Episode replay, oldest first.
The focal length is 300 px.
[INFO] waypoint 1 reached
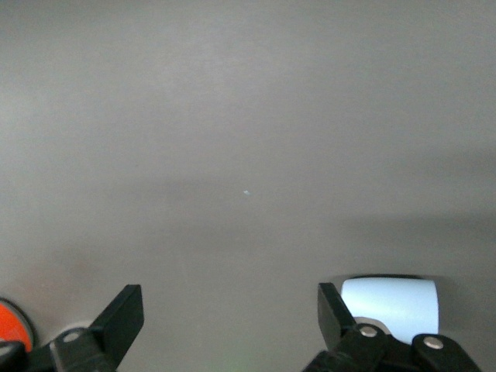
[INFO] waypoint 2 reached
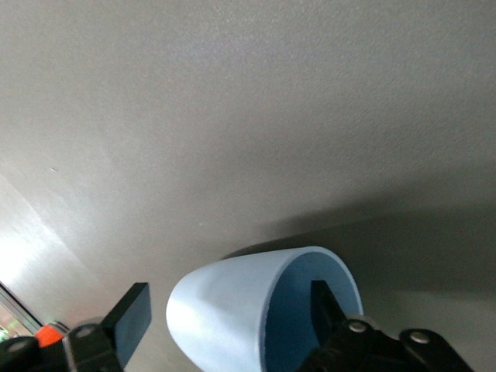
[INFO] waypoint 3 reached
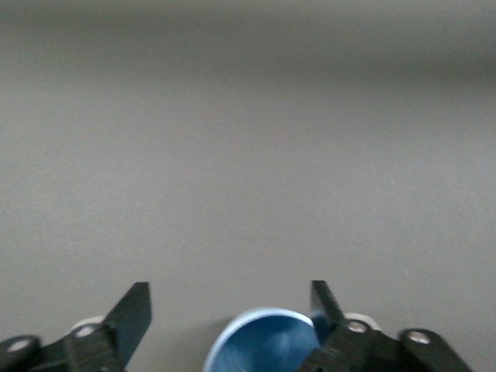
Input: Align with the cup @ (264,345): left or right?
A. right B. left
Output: A. right
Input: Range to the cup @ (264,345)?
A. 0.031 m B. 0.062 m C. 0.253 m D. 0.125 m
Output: C. 0.253 m
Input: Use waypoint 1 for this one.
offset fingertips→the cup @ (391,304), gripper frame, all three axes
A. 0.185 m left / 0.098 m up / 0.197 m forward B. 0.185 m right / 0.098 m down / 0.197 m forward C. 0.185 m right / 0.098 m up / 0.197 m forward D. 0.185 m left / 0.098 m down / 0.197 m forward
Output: B. 0.185 m right / 0.098 m down / 0.197 m forward
